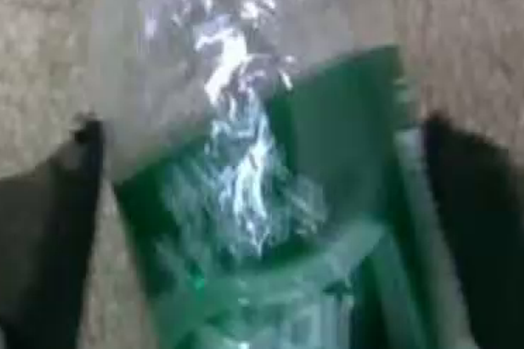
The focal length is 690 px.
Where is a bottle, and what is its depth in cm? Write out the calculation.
Pixel: (254, 102)
Endpoints: (128, 235), (420, 166)
Span in pixels = sqrt((420 - 128)**2 + (235 - 166)**2) = 300 px
Real span ~ 5.3 cm
Distance = focal length * real span / span in pixels = 690 * 5.3 / 300 = 12.2 cm
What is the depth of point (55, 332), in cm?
9.8
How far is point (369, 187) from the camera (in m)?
0.116
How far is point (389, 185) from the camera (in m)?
0.118
